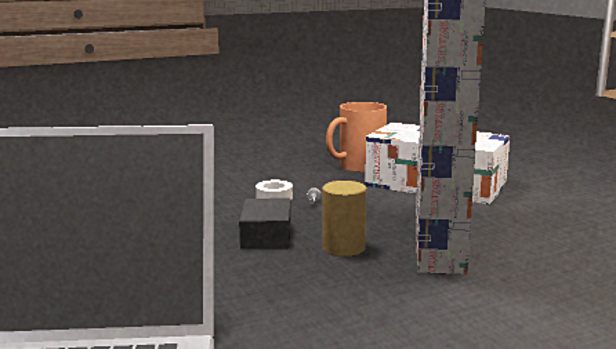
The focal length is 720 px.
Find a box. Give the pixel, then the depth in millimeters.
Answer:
(265, 224), 846 millimeters

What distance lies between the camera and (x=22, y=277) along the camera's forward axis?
0.647 metres

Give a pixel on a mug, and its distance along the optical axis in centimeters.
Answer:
(355, 131), 114.1 centimeters

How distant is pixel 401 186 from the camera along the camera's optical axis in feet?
3.458

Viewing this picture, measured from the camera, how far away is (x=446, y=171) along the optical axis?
2.457 ft

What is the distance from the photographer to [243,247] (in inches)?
33.65

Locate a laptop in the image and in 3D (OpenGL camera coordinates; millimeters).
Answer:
(8,330), at (-259, -136, -635)

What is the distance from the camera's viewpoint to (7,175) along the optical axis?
2.200 ft

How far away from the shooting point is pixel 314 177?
1.129 m

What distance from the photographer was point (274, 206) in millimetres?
892
